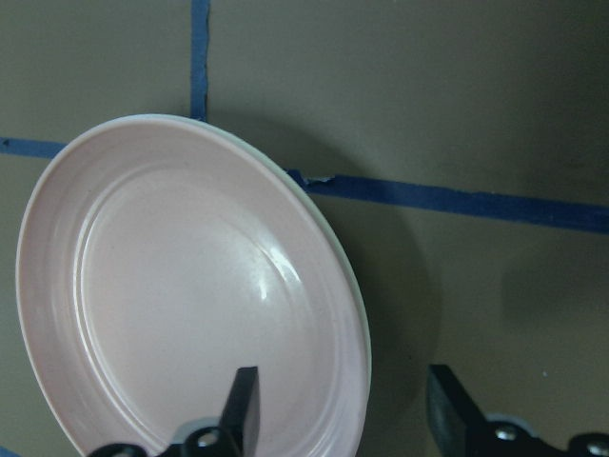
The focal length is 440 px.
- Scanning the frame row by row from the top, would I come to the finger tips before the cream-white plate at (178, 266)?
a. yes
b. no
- b. no
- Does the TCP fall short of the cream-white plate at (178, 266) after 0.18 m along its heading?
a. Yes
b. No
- b. No
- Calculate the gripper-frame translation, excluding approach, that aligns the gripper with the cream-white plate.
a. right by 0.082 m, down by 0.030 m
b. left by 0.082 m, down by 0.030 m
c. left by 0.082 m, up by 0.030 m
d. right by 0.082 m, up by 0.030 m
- c. left by 0.082 m, up by 0.030 m
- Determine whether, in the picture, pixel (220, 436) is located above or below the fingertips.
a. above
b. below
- b. below
